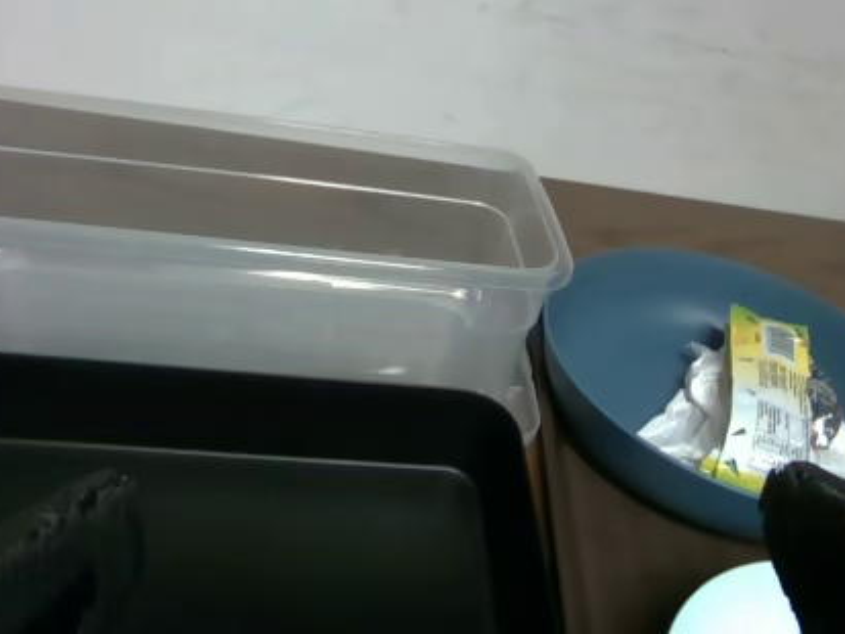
| lateral and vertical TCP move to the black tray @ (336, 512) | 1.9 inches to the left, 5.7 inches down |
| forward distance from the fingertips along the gripper's axis to the black tray @ (336, 512) | 5.4 inches |
